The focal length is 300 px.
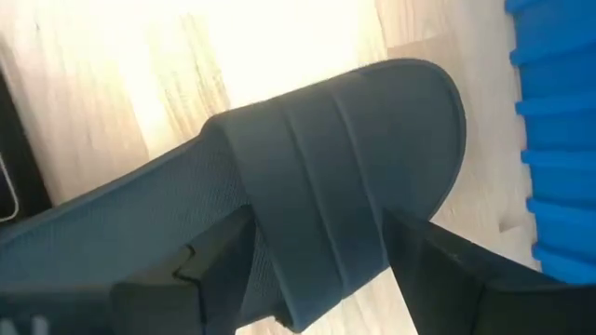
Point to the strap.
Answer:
(307, 205)

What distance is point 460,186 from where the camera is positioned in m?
0.18

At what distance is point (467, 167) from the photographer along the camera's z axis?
176mm

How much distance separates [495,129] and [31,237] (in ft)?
0.76

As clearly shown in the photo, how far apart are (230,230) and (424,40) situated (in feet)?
0.49

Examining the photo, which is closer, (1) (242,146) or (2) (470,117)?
(1) (242,146)

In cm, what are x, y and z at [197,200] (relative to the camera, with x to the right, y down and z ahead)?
(-3.9, 1.4, 11.8)

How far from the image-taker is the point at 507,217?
184 mm

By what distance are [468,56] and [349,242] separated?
131 mm

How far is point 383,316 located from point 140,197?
5.79 inches

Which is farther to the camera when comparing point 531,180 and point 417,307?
point 531,180

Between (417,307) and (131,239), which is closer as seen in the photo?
(417,307)

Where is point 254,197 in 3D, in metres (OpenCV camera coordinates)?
(-0.015, 0.012, 0.111)

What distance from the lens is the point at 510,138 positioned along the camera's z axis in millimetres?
180

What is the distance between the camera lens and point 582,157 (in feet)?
0.48

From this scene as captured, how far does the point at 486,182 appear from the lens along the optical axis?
17.9 cm

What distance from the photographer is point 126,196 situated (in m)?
0.11

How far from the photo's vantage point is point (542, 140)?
16.9cm
